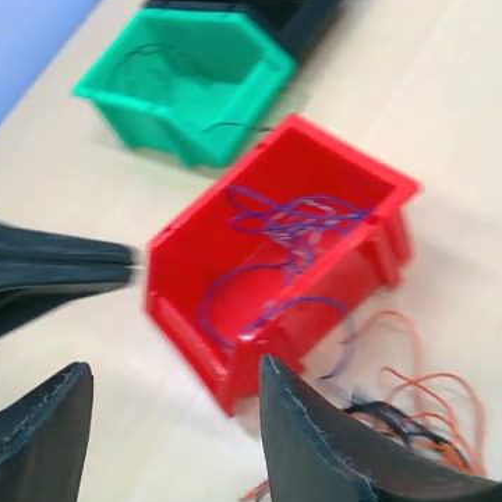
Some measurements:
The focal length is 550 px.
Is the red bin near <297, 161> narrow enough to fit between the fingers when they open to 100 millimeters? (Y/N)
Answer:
N
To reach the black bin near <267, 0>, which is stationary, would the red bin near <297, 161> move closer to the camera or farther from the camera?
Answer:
farther
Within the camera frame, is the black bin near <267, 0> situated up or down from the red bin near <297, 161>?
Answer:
up
